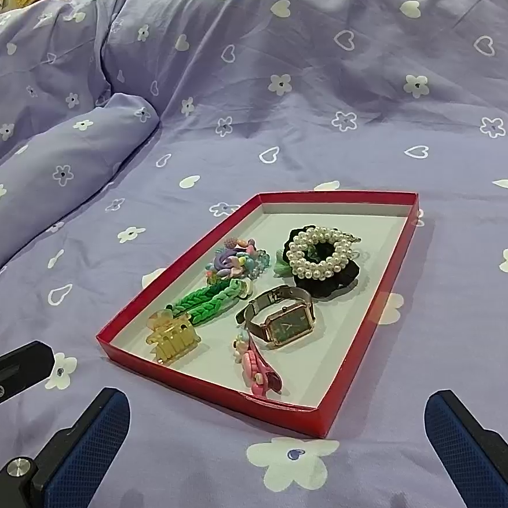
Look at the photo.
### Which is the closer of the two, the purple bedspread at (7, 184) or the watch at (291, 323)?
the watch

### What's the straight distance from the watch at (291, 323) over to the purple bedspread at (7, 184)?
62.3 centimetres

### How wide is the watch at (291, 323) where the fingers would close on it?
5.3 centimetres

